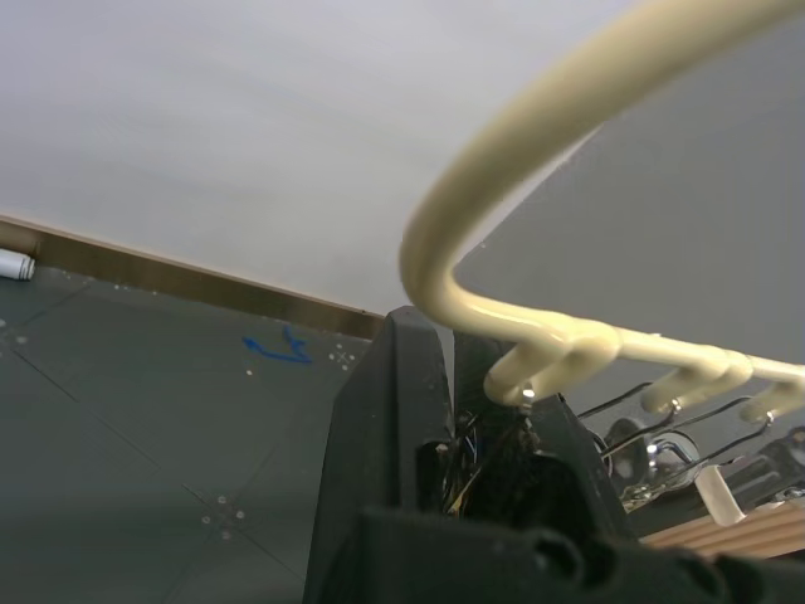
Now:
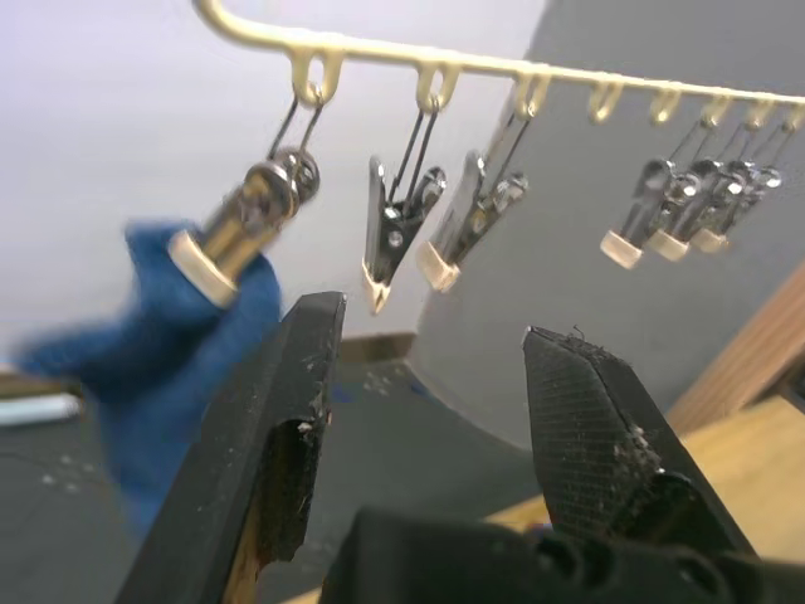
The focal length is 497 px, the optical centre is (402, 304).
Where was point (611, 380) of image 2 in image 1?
on the gripper
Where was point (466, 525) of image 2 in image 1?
on the gripper
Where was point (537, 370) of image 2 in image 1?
on the gripper
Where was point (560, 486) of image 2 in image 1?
on the gripper
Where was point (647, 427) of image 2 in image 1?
on the gripper
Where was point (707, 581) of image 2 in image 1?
on the gripper
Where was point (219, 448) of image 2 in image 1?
on the gripper
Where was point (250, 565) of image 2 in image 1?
on the gripper
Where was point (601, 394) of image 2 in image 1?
on the gripper
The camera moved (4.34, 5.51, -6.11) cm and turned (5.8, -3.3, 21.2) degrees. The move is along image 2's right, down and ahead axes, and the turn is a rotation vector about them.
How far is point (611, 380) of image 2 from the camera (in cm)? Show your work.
In image 1: it moves with the camera, so can't triangulate
Depth ≈ 7.6 cm
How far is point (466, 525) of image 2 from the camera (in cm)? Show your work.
In image 1: it moves with the camera, so can't triangulate
Depth ≈ 5.0 cm
